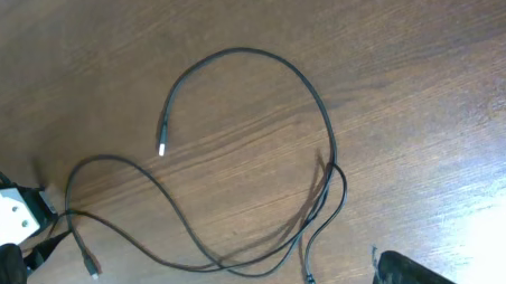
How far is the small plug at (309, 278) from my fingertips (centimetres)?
36.8 cm away.
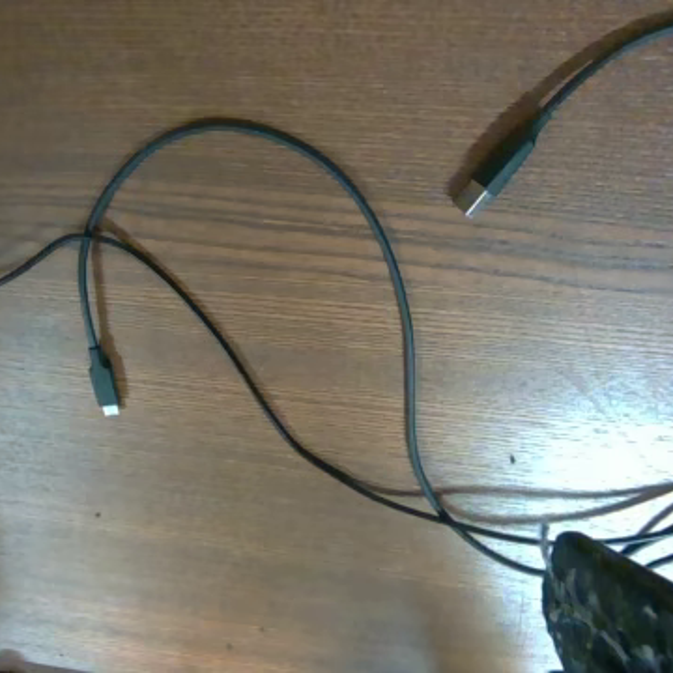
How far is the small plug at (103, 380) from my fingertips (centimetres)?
24.6 cm away.
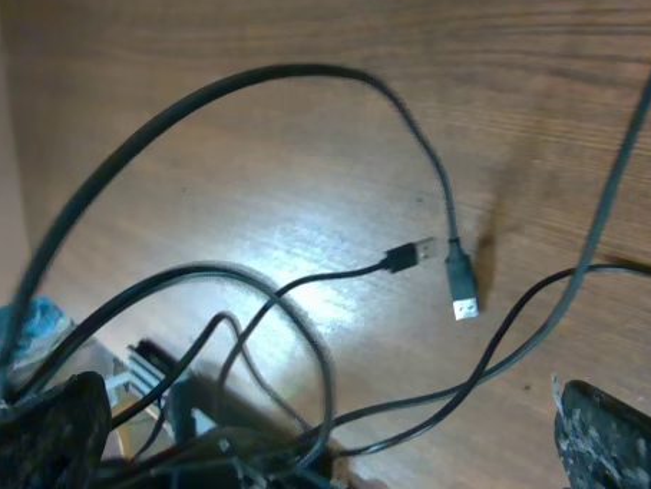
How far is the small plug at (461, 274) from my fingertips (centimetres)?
18.9 cm away.
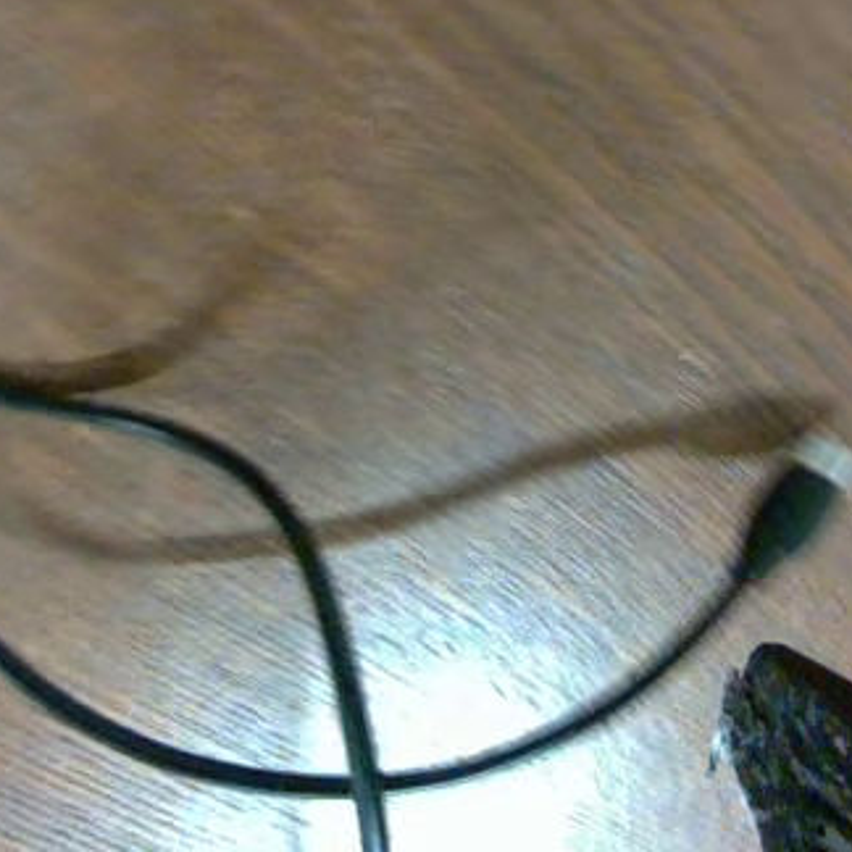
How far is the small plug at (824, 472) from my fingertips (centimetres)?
9.8 cm away.
